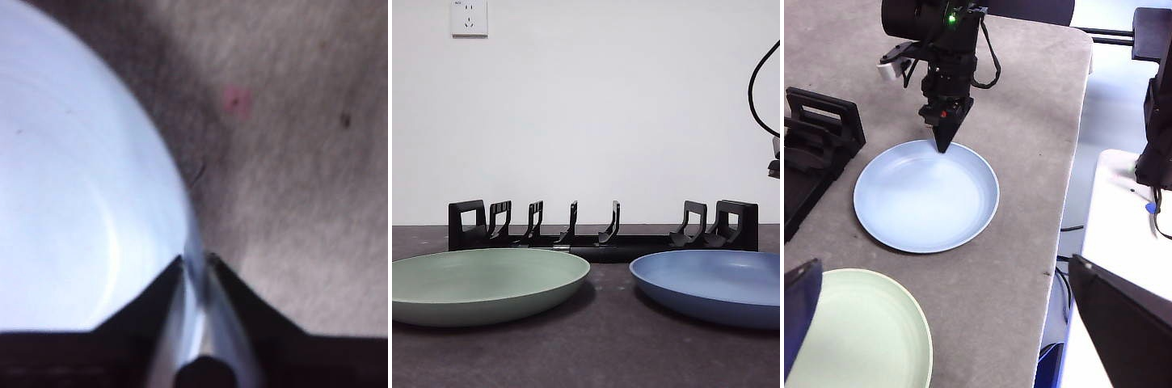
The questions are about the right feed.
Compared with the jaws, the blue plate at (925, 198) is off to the left.
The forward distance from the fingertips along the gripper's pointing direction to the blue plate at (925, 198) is 37.4 cm.
